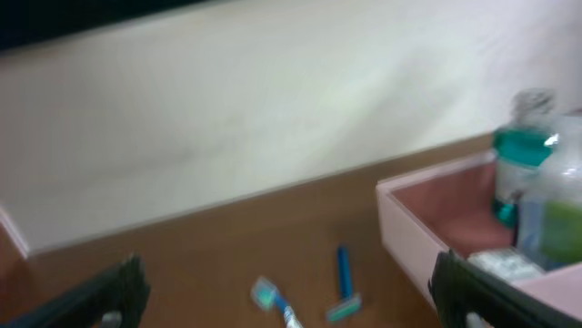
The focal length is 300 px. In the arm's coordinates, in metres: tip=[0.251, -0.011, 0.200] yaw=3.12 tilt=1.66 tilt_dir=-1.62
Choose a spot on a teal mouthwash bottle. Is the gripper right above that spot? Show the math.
Teal mouthwash bottle: pixel (524, 140)
Going straight down, the gripper lands: below the image
Error right in the image: about 0.249 m
Error up in the image: about 0.237 m
Image right, in the arm's axes = (cos(yaw), sin(yaw)) = (cos(3.12), sin(3.12)) = (-1.000, 0.022)
Image up, in the arm's axes = (-sin(yaw), cos(yaw)) = (-0.022, -1.000)
Move = error right * image right + error up * image up = 0.249 * (-1.000, 0.022) + 0.237 * (-0.022, -1.000) = (-0.254, -0.232) m
New position = tip + move = (0.251, -0.011) + (-0.254, -0.232) = (-0.003, -0.243) m
Length of the move = sqrt((-0.254)^2 + (-0.232)^2) = 0.344 m
Lined up (within 0.02 m)? 0.344 >= 0.02, so no
